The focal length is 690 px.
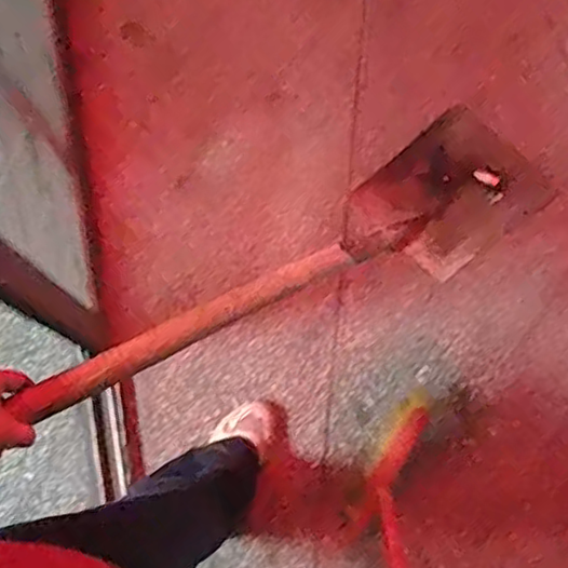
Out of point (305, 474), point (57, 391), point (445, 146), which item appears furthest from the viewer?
point (305, 474)

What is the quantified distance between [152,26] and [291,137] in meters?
0.37

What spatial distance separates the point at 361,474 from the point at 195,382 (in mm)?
342

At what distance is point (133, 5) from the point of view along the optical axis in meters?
1.44

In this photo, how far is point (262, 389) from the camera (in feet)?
4.19

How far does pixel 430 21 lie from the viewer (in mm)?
1480

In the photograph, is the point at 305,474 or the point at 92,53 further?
the point at 92,53

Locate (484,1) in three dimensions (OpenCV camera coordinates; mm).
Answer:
(416, -586, 1505)

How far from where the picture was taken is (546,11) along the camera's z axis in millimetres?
1498

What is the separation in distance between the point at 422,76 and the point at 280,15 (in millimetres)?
317

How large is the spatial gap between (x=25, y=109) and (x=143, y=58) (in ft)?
1.63

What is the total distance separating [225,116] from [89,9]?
1.129ft

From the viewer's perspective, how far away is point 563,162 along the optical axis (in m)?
1.39

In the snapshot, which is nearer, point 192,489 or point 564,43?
point 192,489

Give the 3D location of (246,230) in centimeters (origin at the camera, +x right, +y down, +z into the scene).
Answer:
(-7.3, -10.3, 135.1)

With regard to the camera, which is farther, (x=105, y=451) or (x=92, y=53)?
(x=92, y=53)

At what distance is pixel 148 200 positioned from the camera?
4.403ft

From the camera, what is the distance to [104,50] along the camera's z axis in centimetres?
141.0

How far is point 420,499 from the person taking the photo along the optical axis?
1.26 meters

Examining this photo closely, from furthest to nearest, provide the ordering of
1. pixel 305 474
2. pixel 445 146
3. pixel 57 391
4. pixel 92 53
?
1. pixel 92 53
2. pixel 305 474
3. pixel 445 146
4. pixel 57 391

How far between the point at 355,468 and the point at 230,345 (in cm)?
31.9

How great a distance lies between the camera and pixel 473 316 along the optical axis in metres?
1.31

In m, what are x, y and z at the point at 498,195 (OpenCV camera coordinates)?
(0.266, -0.108, 0.885)
